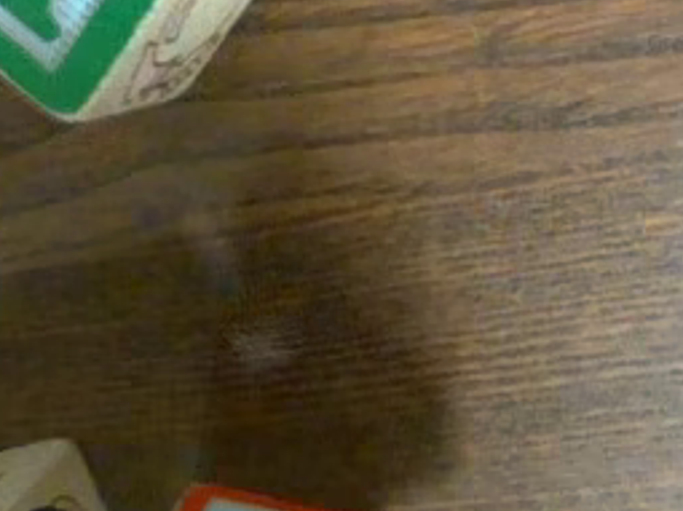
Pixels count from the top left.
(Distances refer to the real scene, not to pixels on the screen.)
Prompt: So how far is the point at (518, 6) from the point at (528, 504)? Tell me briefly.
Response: Around 62 millimetres.

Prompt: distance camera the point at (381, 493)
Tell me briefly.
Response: 117 millimetres or so.

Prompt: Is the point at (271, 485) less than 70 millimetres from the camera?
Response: No

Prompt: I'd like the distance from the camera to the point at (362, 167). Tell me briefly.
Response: 106 millimetres or so.

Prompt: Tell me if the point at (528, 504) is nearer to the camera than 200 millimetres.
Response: Yes

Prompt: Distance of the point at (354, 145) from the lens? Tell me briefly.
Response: Maybe 106 millimetres.

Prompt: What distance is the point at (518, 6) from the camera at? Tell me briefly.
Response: 99 millimetres.

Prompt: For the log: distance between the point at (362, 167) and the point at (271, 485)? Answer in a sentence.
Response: It comes to 46 millimetres.

